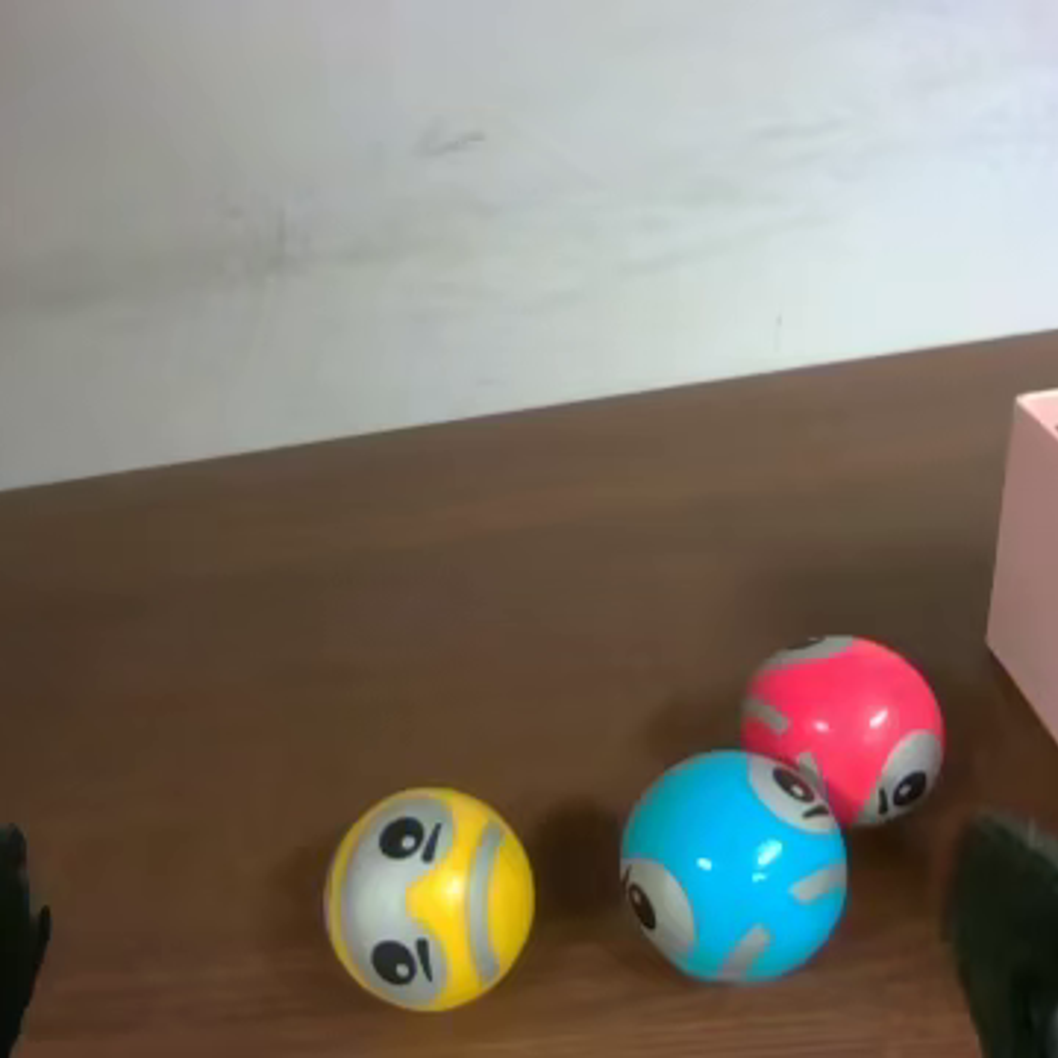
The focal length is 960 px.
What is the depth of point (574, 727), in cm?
35.9
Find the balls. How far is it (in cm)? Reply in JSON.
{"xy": [486, 941], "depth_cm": 24.8}
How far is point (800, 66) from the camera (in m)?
0.527
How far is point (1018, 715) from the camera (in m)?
0.325
